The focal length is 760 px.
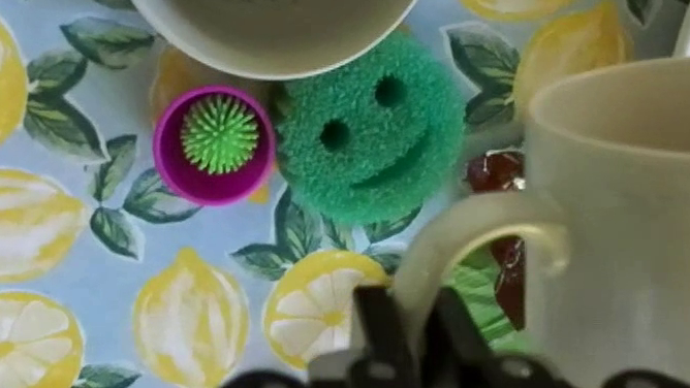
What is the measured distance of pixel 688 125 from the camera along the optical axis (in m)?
0.196

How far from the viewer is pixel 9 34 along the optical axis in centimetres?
36.3

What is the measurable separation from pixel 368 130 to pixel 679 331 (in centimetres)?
24.9

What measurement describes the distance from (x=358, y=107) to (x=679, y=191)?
0.250 metres

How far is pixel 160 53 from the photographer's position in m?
0.382

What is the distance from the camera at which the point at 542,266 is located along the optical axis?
166mm

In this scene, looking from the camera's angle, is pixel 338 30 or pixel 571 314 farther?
pixel 338 30

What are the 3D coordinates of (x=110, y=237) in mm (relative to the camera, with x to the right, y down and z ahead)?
(-127, 24, 399)

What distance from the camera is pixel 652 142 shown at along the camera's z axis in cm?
19.7

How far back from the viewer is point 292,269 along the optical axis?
43.2 cm

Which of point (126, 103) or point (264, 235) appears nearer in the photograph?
point (126, 103)

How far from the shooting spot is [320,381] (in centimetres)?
13.1

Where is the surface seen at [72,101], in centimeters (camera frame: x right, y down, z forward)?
(-13.9, -4.7, 37.8)

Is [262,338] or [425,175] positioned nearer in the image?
[425,175]

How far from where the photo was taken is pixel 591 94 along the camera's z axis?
0.641 feet

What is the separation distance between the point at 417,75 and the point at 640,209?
0.812 ft

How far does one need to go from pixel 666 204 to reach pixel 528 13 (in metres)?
0.313

